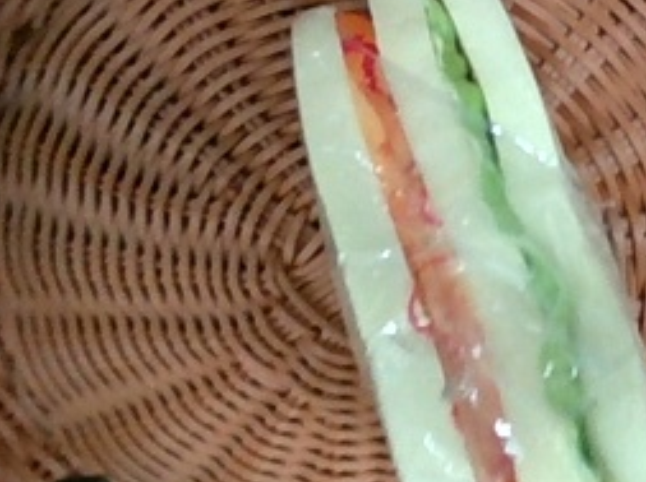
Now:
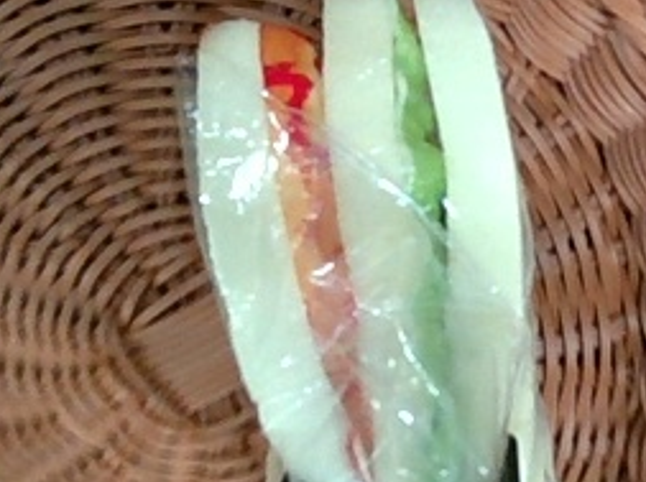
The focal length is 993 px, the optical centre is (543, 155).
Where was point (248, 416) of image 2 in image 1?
hidden
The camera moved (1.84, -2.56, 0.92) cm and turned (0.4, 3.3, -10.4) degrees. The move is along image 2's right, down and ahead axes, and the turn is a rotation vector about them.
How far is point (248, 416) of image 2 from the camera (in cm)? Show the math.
In image 1: hidden, so can't triangulate
Estimated depth ≈ 25.2 cm
